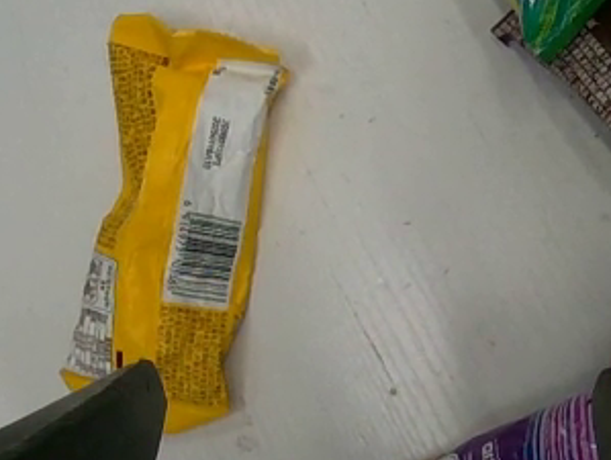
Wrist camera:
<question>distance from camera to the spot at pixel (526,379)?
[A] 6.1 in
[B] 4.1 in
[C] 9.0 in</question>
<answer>[C]</answer>
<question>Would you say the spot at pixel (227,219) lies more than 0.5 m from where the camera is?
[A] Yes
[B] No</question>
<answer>[B]</answer>
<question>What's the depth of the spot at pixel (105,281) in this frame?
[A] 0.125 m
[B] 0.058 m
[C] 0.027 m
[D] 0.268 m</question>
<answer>[D]</answer>
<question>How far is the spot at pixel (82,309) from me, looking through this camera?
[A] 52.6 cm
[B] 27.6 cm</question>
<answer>[B]</answer>
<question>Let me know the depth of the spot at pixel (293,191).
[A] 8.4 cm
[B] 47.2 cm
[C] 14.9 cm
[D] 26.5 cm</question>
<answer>[D]</answer>
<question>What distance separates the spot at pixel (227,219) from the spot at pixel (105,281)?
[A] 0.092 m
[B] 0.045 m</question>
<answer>[B]</answer>
